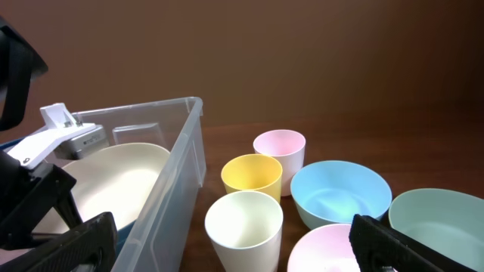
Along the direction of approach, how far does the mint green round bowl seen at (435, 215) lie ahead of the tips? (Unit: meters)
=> 0.15 m ahead.
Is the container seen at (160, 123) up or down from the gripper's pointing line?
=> In gripper coordinates, the vertical direction toward the container seen at (160, 123) is down.
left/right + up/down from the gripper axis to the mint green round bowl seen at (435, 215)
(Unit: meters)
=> The sideways and vertical offset from the gripper's axis to the mint green round bowl seen at (435, 215) is 0.23 m to the right and 0.14 m down.
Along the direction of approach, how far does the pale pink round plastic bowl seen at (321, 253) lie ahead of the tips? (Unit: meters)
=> 0.11 m ahead.
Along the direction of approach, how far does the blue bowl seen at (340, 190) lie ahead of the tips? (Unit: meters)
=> 0.22 m ahead.
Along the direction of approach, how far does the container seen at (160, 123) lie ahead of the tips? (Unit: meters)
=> 0.36 m ahead.
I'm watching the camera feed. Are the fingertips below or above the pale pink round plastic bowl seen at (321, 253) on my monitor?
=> In the picture, the fingertips are above the pale pink round plastic bowl seen at (321, 253).
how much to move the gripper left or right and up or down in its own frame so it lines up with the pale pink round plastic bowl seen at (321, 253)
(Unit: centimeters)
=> The sideways and vertical offset from the gripper's axis to the pale pink round plastic bowl seen at (321, 253) is 9 cm to the right and 15 cm down.
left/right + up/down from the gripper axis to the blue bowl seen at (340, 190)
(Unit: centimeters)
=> The sideways and vertical offset from the gripper's axis to the blue bowl seen at (340, 190) is 15 cm to the right and 15 cm down.
